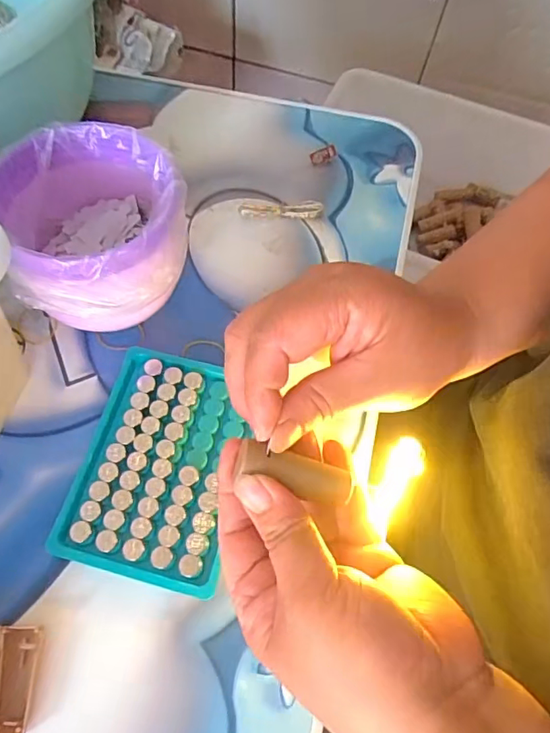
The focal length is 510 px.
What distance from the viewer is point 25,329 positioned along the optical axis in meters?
0.343

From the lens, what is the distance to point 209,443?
0.302m

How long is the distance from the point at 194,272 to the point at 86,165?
97mm

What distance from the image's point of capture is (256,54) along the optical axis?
107.3 centimetres

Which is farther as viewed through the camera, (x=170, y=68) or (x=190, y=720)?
(x=170, y=68)

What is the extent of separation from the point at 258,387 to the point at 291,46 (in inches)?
42.16

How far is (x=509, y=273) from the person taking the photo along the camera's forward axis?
0.257 meters

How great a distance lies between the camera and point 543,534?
0.669 ft

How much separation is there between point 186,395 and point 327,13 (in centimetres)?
97.5

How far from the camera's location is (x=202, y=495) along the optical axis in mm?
281

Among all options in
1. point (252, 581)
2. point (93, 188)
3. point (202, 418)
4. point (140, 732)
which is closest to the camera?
point (252, 581)

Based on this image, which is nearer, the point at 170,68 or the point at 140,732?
the point at 140,732

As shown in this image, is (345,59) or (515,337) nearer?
(515,337)

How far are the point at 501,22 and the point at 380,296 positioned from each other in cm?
96.3

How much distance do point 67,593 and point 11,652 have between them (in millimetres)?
37

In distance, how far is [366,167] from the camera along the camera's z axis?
16.92 inches

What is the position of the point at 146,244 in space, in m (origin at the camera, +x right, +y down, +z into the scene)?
(-0.069, -0.064, 0.270)

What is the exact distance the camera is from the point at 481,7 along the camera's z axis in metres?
0.911

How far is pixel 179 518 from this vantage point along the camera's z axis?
0.906 ft

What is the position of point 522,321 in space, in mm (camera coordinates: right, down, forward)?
(115, -21, 249)

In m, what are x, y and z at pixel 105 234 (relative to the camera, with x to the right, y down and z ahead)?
(-0.111, -0.085, 0.331)

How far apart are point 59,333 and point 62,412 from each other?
57 mm

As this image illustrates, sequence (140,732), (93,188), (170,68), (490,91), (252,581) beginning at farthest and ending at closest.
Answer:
(490,91) > (170,68) > (93,188) > (140,732) > (252,581)
